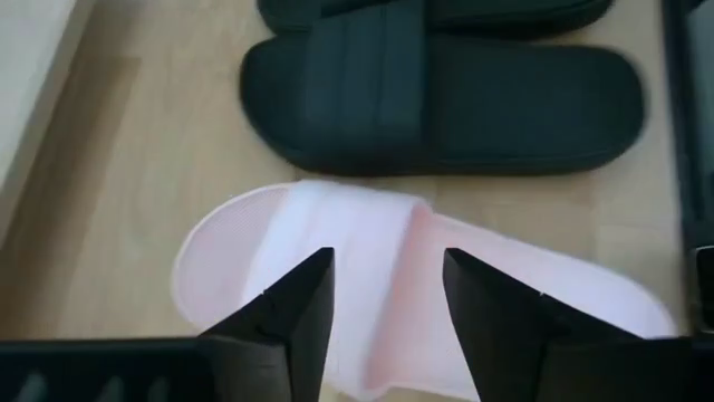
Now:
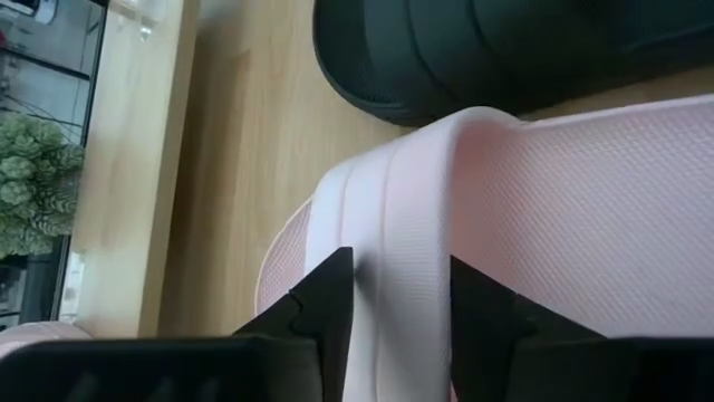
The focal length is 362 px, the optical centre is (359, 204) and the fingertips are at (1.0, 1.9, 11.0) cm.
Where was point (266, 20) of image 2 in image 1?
[165, 38]
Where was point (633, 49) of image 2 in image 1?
[443, 162]
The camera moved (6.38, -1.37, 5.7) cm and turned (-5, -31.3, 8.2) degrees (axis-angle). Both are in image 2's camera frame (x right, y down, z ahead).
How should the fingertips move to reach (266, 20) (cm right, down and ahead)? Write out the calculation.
Same point in image 1: (165, 38)
Lens distortion: small
Without the rotation = (165, 38) rotated by (5, 31.3, -8.2) degrees = (354, 37)
Shift in x = 354 - 266 = 88 px
Pixels from centre = 354 - 359 = -5 px
Depth = (focal length * move right - pixels from centre * move ahead) / shift = (362 * 6.38 - (-5) * 5.7) / 88 = (2309.56 - (-28.5)) / 88 = 2338.06 / 88 = 26.6 cm
Right of the camera ~ -7.0 cm
Down from the camera ~ -13.6 cm
From the fingertips = (right, down, depth) - fingertips = (-7.0, -13.6, 26.6) - (1.0, 1.9, 11.0) = (-8.0, -15.5, 15.6) cm
Would closing now pinch that exact spot? no
